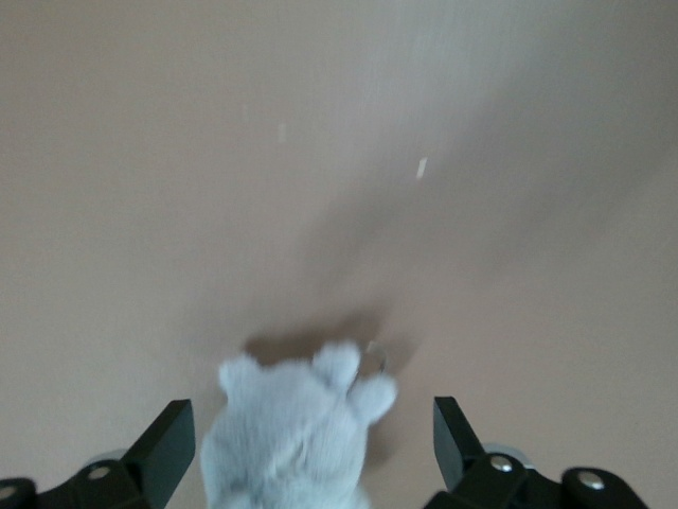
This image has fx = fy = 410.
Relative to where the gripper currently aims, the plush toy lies 15 mm to the left and 30 mm down.
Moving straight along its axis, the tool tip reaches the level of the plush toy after 18 mm.
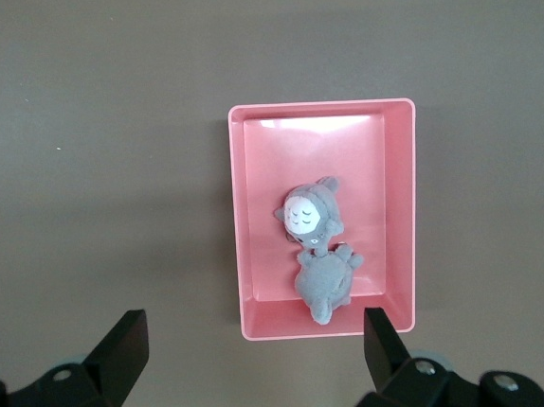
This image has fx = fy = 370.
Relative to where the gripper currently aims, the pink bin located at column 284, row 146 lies 22 mm to the right and 66 mm up.
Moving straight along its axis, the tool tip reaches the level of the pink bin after 420 mm.
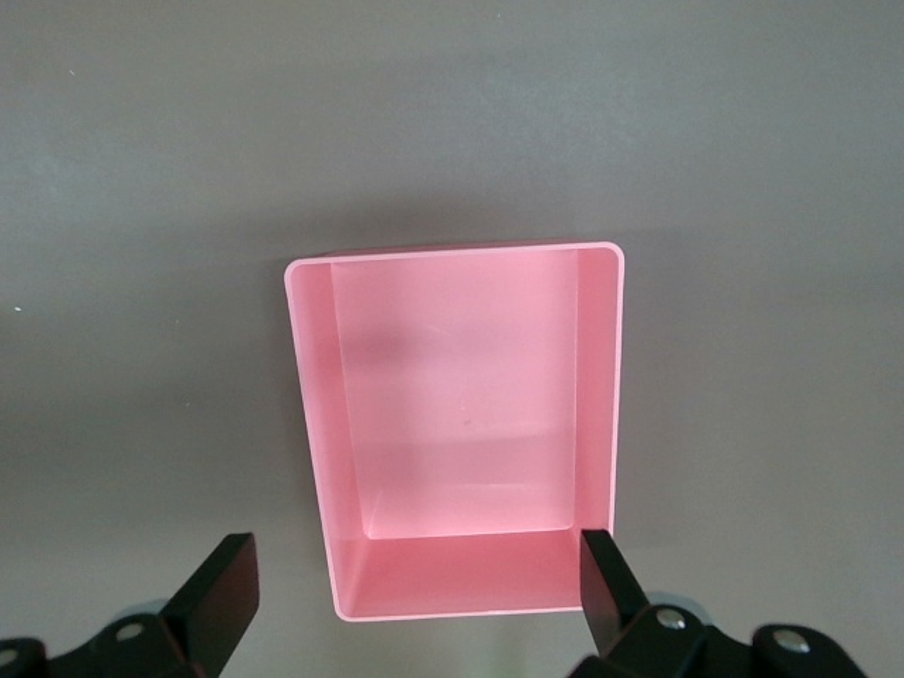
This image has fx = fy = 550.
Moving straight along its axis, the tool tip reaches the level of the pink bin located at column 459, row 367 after 352 mm.
